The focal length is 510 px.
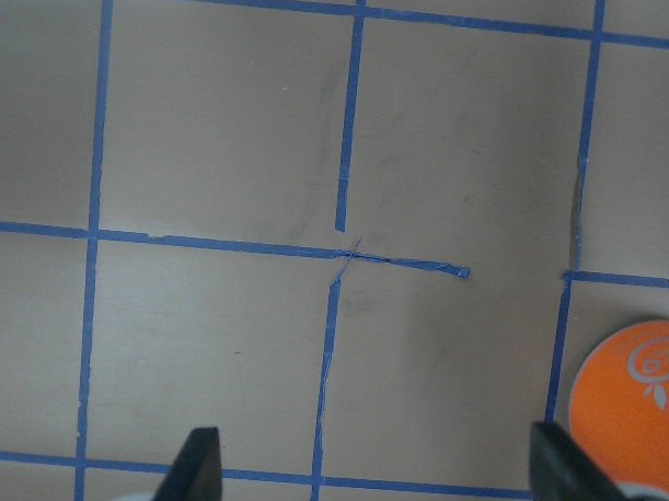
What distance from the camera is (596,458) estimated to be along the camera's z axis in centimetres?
45.9

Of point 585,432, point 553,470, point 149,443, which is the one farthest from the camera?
point 149,443

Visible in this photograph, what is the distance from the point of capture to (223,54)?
1.613 feet

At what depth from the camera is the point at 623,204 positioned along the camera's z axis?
1.680 ft

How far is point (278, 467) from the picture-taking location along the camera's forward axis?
20.55 inches

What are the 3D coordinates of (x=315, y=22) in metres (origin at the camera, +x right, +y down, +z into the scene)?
(-0.018, -0.220, 0.492)

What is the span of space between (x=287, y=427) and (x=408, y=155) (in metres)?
0.301

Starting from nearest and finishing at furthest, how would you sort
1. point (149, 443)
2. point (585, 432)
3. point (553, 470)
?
point (553, 470), point (585, 432), point (149, 443)

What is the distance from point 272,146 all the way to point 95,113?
173 mm

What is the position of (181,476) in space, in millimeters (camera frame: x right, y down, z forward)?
(-36, 53, 118)

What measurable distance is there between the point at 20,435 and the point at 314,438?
29.9 cm

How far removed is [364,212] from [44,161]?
31.7 centimetres

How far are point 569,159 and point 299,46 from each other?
0.949 feet

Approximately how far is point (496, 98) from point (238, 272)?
30.8cm

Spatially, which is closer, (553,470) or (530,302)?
(553,470)

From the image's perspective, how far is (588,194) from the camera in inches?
20.09

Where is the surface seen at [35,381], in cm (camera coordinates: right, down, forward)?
(-30.1, 13.2, 50.9)

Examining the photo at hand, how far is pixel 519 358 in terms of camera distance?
520 mm

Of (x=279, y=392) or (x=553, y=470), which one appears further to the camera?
(x=279, y=392)

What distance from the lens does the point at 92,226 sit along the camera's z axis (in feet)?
1.640

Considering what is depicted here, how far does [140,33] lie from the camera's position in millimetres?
488

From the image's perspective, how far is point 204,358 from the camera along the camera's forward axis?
512mm

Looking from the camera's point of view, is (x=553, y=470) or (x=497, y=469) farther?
(x=497, y=469)
